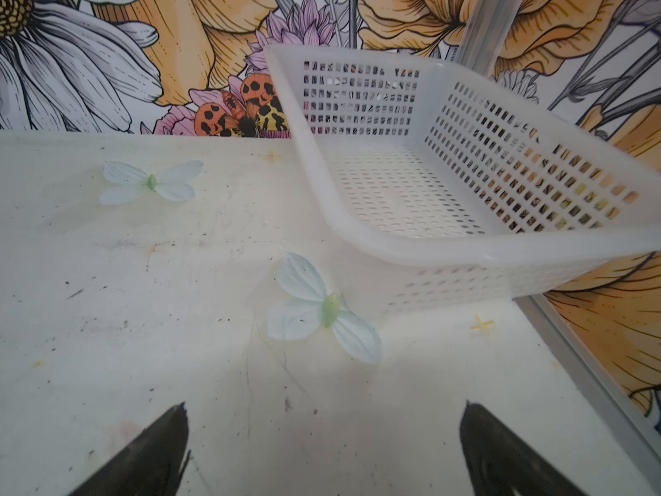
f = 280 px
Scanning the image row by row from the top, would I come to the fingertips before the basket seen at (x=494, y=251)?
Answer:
No
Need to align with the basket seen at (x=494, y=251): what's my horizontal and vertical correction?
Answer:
77mm right; 35mm up
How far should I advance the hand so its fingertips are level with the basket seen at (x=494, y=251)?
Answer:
Approx. 51mm
